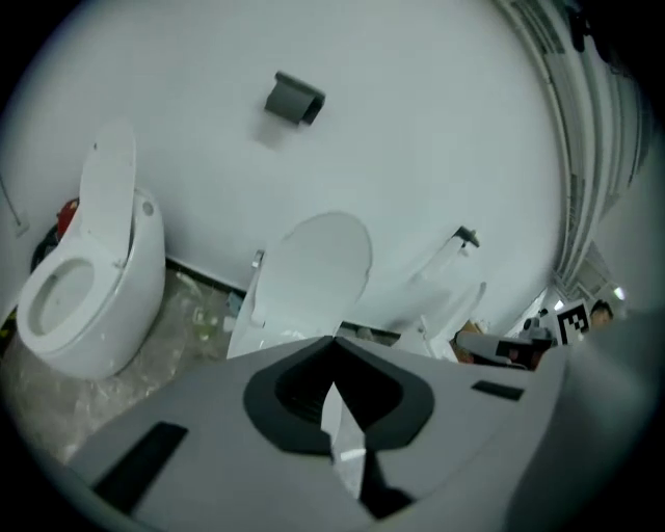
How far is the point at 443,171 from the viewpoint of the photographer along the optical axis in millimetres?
601

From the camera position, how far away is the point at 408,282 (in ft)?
3.323

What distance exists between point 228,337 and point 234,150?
91.2cm

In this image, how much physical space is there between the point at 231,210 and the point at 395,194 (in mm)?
763

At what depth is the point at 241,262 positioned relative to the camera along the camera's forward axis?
79.1 cm

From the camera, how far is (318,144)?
0.519 meters

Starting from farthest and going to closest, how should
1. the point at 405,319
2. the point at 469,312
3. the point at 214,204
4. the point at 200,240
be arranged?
1. the point at 405,319
2. the point at 469,312
3. the point at 200,240
4. the point at 214,204

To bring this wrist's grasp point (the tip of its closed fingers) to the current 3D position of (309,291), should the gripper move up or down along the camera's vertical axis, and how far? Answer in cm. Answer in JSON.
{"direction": "down", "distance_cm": 4.1}

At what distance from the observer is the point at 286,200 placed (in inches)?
25.00

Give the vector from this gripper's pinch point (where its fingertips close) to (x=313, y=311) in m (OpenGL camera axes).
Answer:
(-0.080, -0.123, -0.455)

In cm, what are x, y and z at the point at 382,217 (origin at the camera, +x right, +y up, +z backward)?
(24.5, 22.6, -72.5)

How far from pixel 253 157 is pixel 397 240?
2.596 ft

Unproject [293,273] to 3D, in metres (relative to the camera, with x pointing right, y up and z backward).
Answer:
(-0.124, -0.031, -0.488)

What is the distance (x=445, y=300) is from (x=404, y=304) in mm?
454

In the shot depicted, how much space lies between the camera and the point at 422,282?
3.379ft

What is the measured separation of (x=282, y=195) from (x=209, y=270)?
0.643 metres

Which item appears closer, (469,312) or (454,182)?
(454,182)

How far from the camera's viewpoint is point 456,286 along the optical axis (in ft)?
3.691

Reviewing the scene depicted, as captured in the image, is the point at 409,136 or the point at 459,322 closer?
the point at 409,136

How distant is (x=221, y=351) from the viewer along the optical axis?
64.2cm

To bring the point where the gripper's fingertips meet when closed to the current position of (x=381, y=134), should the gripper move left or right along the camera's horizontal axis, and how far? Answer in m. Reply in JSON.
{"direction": "right", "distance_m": 0.190}

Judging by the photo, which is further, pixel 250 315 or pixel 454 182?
pixel 454 182

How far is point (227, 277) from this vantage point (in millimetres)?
840

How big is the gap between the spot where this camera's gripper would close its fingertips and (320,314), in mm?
490

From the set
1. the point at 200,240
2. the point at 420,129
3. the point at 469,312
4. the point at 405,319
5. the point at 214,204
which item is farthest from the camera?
the point at 405,319

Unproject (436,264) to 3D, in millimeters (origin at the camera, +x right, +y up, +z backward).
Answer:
(653, -3, -873)

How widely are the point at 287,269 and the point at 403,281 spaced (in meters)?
0.820
